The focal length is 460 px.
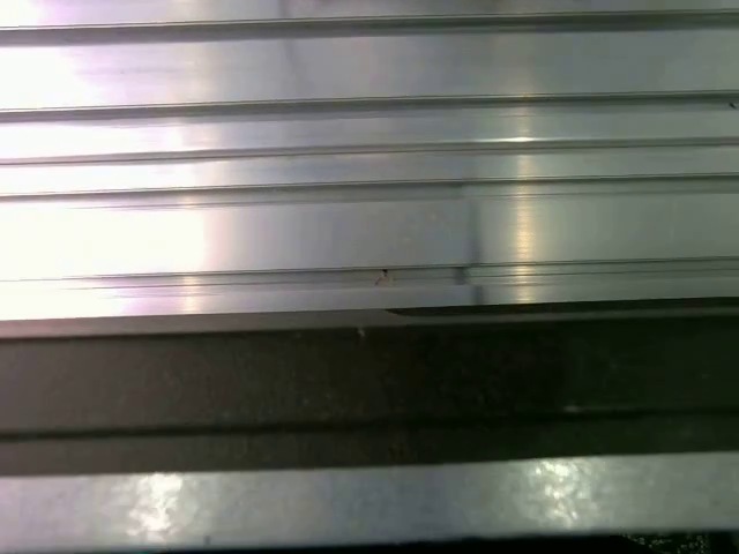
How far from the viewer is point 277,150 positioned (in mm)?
216

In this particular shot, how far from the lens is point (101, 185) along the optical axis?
21.6 cm

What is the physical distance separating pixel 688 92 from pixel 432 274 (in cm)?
15.1

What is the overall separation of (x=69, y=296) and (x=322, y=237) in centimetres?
12.9

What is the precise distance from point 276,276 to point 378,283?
5.0 centimetres

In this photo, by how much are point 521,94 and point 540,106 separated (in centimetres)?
1.1

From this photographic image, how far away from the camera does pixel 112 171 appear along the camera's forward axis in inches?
8.51

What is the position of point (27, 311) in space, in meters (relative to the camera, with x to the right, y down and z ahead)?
(-0.169, 0.014, 0.222)

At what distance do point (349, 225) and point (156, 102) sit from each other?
109 mm

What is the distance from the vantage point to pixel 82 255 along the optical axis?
0.721ft

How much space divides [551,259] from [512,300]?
29 millimetres

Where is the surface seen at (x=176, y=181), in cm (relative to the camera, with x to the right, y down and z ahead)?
(-9.2, -4.8, 21.6)

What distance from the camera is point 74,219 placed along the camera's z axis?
0.716ft

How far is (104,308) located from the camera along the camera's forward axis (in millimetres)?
223

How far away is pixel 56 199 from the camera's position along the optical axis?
0.22 m

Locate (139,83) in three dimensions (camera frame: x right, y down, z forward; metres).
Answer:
(-0.110, -0.095, 0.216)

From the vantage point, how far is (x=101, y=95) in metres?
0.22

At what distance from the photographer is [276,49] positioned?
0.22 m
